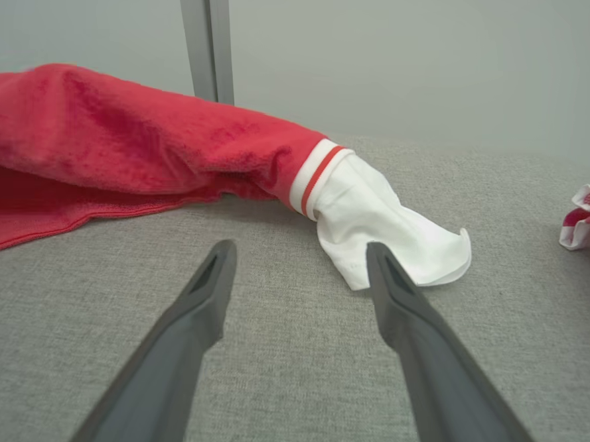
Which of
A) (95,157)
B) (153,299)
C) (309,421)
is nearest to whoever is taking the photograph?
(309,421)

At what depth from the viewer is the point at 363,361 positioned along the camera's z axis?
15.2 centimetres

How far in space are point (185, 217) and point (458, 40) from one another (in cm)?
55.2

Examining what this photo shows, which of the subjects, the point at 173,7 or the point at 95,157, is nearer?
the point at 95,157

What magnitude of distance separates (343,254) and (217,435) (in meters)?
0.104

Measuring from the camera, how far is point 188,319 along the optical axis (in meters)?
0.075

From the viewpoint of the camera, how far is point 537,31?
1.704ft

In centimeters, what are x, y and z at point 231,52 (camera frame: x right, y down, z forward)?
(-11.1, -29.6, 57.0)

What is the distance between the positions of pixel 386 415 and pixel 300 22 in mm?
569

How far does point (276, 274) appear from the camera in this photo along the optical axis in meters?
0.185

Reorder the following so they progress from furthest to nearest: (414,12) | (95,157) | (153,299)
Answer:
(414,12) > (95,157) > (153,299)

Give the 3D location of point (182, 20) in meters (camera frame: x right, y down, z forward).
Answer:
(-0.189, -0.336, 0.540)

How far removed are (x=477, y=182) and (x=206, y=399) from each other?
0.269 meters

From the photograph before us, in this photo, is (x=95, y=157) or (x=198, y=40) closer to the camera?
(x=95, y=157)

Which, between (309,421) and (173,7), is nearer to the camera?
(309,421)

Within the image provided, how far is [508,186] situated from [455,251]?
0.149 m

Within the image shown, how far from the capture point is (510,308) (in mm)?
182

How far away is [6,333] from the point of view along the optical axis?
0.483 feet

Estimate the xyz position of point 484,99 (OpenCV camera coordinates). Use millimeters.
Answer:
(341, -219, 593)

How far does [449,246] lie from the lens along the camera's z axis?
18.4 centimetres

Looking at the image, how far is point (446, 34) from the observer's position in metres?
0.531

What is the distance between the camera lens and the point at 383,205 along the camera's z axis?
0.180 meters

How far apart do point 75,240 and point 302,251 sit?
0.450 feet
